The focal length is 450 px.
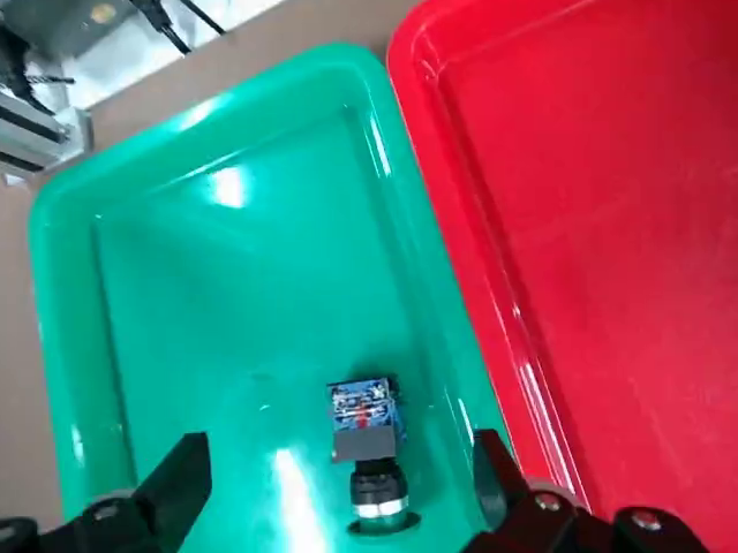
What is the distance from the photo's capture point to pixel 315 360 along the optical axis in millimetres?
265

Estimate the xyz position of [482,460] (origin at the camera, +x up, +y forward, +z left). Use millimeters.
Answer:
(-51, 124, -31)

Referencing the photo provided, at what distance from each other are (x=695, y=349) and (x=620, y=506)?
84mm

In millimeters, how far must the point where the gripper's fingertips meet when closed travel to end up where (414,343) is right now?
101

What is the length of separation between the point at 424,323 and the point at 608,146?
13.5cm

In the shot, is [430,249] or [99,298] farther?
[99,298]

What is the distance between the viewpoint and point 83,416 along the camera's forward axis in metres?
0.283

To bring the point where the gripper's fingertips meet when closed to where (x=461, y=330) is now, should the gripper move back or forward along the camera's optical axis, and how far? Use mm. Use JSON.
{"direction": "forward", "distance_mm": 61}

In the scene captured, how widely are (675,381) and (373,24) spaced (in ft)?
0.881

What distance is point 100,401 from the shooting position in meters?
0.292

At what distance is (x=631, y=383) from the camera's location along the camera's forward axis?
0.716ft

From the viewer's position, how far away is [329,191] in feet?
0.902

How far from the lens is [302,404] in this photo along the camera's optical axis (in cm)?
26.3

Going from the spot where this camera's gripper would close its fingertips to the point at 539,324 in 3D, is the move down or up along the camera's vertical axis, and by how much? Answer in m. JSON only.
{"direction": "up", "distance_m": 0.031}

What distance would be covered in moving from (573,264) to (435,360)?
8.8cm

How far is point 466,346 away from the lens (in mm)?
215

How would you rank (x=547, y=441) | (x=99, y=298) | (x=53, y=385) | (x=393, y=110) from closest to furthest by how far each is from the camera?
(x=547, y=441) < (x=393, y=110) < (x=53, y=385) < (x=99, y=298)

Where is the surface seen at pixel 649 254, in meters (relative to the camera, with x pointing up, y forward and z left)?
(0.012, 0.223, -0.141)

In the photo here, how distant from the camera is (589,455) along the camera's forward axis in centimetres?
21.9

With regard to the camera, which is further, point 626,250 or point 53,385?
point 53,385

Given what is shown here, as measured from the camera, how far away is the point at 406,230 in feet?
0.803

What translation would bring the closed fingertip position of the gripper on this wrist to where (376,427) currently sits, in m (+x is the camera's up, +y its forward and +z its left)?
(-0.020, 0.066, -0.011)

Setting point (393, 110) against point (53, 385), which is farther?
point (53, 385)

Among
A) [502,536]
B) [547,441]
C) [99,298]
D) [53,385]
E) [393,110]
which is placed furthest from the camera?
[99,298]

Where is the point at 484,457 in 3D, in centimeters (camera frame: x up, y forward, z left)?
(-4.9, 12.2, -3.1)

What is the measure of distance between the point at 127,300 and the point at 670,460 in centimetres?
33.4

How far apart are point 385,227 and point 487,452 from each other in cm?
16.1
